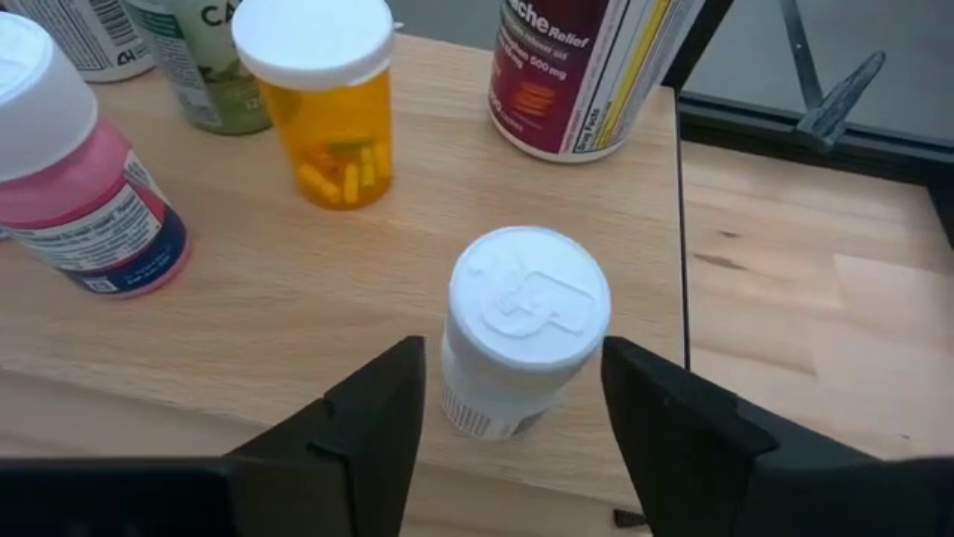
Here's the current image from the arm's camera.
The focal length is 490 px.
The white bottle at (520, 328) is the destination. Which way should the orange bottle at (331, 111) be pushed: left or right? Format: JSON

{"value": "right"}

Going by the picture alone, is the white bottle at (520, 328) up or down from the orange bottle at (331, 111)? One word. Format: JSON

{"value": "down"}

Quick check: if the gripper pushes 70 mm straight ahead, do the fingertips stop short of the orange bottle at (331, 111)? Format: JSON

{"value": false}

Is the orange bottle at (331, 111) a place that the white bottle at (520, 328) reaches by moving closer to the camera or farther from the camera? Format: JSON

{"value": "farther"}

